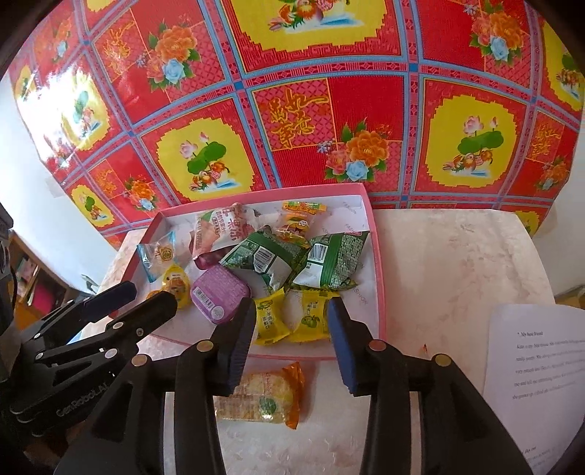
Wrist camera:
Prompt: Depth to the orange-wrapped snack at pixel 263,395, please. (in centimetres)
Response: 12.7cm

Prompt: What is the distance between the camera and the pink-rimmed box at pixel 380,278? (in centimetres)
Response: 15.6cm

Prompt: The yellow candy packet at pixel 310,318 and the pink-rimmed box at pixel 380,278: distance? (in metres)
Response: 0.060m

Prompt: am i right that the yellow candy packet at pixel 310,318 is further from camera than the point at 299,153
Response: nope

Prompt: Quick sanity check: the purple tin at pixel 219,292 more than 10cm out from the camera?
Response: yep

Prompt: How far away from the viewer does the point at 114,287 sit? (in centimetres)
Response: 14.2cm

